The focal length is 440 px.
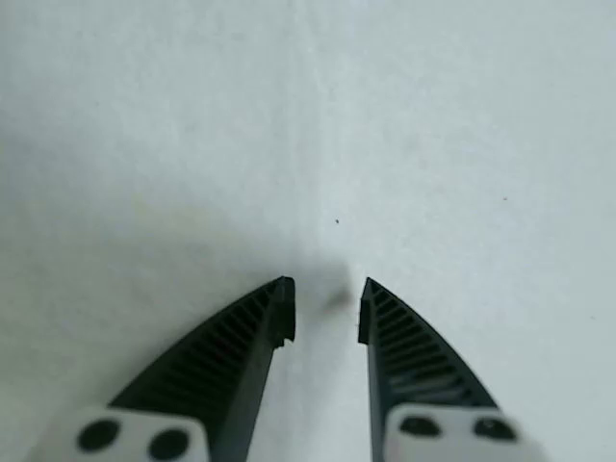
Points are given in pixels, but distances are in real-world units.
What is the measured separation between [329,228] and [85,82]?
0.07 metres

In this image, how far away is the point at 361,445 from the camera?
0.14 meters

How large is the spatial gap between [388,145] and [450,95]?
25 mm

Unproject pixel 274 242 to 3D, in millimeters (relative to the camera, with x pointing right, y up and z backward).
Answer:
(-8, -5, -124)

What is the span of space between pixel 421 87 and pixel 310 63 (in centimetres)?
3.5

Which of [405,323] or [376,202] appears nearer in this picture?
[405,323]

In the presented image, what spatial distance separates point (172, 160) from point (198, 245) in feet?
0.08

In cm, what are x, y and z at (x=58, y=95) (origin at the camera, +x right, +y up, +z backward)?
(-6.0, 3.2, -10.8)

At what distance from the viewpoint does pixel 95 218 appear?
0.11 m

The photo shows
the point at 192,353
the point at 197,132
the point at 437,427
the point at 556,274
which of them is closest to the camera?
the point at 437,427

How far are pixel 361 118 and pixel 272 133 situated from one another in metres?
0.03

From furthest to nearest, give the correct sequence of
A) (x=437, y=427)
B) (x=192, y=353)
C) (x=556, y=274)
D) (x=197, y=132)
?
1. (x=556, y=274)
2. (x=197, y=132)
3. (x=192, y=353)
4. (x=437, y=427)

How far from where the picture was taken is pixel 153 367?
0.299ft

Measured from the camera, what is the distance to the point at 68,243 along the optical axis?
11.1cm

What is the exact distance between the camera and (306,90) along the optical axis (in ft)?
0.40

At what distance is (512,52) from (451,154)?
0.04 metres

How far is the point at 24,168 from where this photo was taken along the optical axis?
10.7 cm

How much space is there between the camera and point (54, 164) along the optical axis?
0.357ft

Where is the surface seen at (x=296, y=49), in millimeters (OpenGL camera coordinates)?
(-2, 48, -121)

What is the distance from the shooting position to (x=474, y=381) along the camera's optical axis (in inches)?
3.45

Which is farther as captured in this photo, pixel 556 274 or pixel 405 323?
pixel 556 274

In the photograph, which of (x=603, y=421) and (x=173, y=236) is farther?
(x=603, y=421)

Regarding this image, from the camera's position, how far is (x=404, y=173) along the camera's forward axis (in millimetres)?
132
